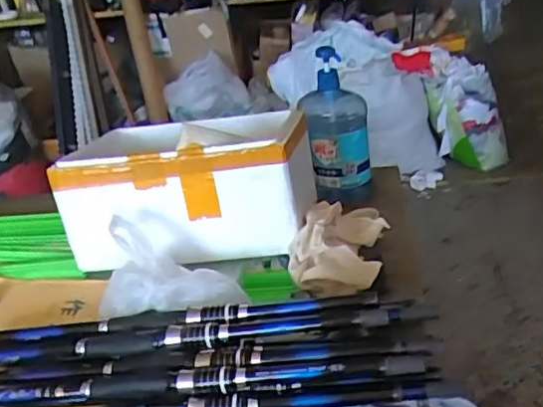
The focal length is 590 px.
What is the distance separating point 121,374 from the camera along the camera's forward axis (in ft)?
2.239

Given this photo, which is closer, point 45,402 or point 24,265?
point 45,402

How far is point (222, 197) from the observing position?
0.803m

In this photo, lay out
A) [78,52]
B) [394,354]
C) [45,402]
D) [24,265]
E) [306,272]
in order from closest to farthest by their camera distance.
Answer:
[394,354]
[45,402]
[306,272]
[24,265]
[78,52]

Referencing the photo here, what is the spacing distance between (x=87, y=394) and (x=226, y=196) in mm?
294

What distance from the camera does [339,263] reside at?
79.6 cm

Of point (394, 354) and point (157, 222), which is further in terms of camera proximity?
point (157, 222)

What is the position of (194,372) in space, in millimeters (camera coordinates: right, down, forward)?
(-83, 186, 652)

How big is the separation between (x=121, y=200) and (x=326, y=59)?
1.371 feet

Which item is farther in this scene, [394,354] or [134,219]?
[134,219]

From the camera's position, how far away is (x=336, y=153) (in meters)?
0.996

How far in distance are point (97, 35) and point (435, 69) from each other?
1581mm

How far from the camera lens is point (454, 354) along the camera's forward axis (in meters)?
1.683

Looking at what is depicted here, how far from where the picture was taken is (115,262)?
873 mm

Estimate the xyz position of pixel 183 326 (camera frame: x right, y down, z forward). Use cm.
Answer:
(-10.1, 14.4, 69.5)

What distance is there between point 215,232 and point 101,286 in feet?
0.607

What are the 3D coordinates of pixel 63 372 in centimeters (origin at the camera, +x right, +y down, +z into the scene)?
(-24.3, 20.0, 71.8)

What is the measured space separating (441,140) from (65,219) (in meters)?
2.161

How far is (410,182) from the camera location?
2.689m

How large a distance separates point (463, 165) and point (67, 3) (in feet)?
6.292

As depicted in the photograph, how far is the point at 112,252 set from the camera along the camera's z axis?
34.01 inches

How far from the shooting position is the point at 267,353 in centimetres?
65.9

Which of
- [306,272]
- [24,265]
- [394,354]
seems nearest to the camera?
[394,354]
